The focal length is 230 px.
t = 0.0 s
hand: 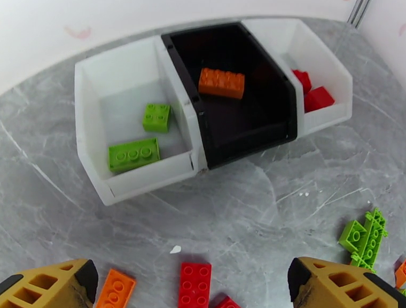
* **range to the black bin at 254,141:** 0.247 metres
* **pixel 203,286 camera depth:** 0.200 metres
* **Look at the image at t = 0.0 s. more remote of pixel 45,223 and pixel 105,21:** Pixel 105,21
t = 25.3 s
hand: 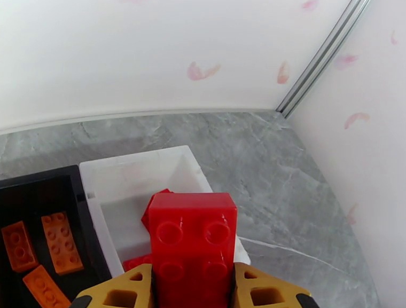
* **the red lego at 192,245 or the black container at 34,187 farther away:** The black container
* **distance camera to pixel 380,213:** 0.395 metres
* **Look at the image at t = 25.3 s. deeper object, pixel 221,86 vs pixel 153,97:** Pixel 221,86
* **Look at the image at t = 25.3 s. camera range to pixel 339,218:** 0.408 metres
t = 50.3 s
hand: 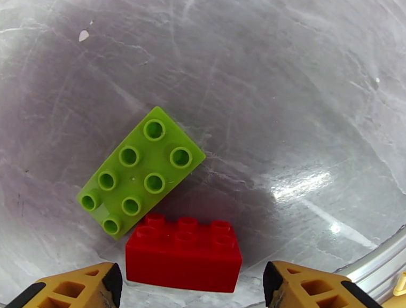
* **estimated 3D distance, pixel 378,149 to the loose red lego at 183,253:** 0.130 metres
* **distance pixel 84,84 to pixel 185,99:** 0.055 metres
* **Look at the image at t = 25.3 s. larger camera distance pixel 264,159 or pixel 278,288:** Pixel 264,159
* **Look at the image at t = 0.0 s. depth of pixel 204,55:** 0.311 metres
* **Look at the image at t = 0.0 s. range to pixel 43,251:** 0.216 metres
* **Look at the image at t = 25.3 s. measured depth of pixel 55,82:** 0.254 metres
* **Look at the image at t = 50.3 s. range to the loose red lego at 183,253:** 0.081 metres
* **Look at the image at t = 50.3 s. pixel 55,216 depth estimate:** 0.111 metres
